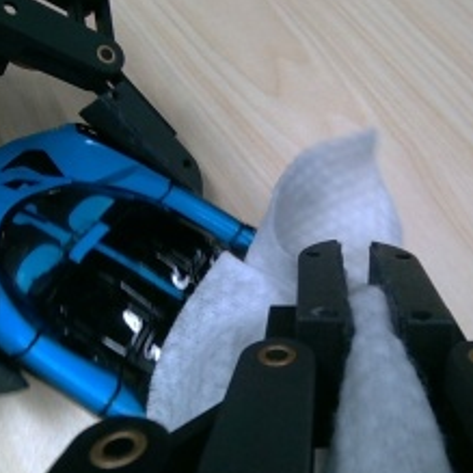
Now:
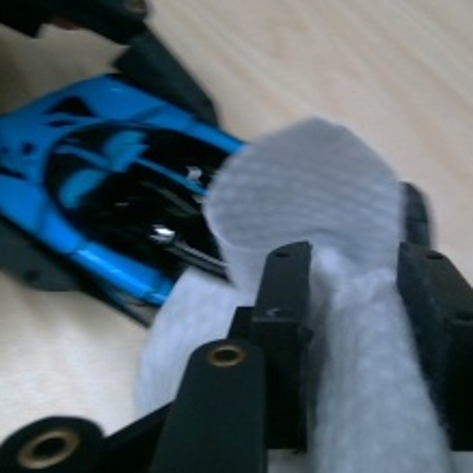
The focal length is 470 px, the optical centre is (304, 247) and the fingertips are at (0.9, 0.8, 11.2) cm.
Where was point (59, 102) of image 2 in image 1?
[20, 156]
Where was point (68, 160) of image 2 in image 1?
[25, 233]
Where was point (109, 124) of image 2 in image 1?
[76, 186]
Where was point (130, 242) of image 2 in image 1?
[92, 341]
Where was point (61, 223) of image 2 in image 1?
[12, 313]
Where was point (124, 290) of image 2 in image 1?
[80, 401]
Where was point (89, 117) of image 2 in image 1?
[54, 177]
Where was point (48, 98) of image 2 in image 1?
[11, 147]
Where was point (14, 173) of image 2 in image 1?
out of view
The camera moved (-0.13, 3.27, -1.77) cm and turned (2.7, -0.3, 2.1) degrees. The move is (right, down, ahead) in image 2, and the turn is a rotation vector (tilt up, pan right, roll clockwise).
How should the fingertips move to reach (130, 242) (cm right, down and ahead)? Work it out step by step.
Same point in image 1: (92, 341)
Lens distortion: small
Without the rotation = (92, 341) rotated by (-2.7, 0.3, -2.1) degrees = (97, 372)
Disparity in y = 372 - 242 = 130 px
Pixels from centre = 372 - 247 = 125 px
Depth = (focal length * move down - pixels from centre * move ahead) / disparity = (470 * 3.27 - 125 * (-1.77)) / 130 = (1536.9 - (-221.25)) / 130 = 1758.15 / 130 = 13.5 cm
Right of the camera = (x - centre x) * depth / focal length = (130 - 304) * 13.5 / 470 = -5.0 cm
Down from the camera = (y - centre y) * depth / focal length = (242 - 247) * 13.5 / 470 = -0.1 cm
Offset = (right, down, depth) - fingertips = (-5.0, -0.1, 13.5) - (0.9, 0.8, 11.2) = (-5.9, -0.9, 2.3) cm
Between the fingers? no
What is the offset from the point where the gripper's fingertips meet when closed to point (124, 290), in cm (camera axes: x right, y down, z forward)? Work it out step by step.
Same point in image 1: (80, 401)
Lens distortion: small
Without the rotation = (80, 401) rotated by (-2.7, 0.3, -2.1) degrees = (85, 434)
Disparity in y = 434 - 290 = 144 px
Pixels from centre = 434 - 247 = 187 px
Depth = (focal length * move down - pixels from centre * move ahead) / disparity = (470 * 3.27 - 187 * (-1.77)) / 144 = (1536.9 - (-330.99)) / 144 = 1867.89 / 144 = 13.0 cm
Right of the camera = (x - centre x) * depth / focal length = (124 - 304) * 13.0 / 470 = -5.0 cm
Down from the camera = (y - centre y) * depth / focal length = (290 - 247) * 13.0 / 470 = 1.2 cm
Offset = (right, down, depth) - fingertips = (-5.0, 1.2, 13.0) - (0.9, 0.8, 11.2) = (-5.9, 0.4, 1.8) cm
Between the fingers? no
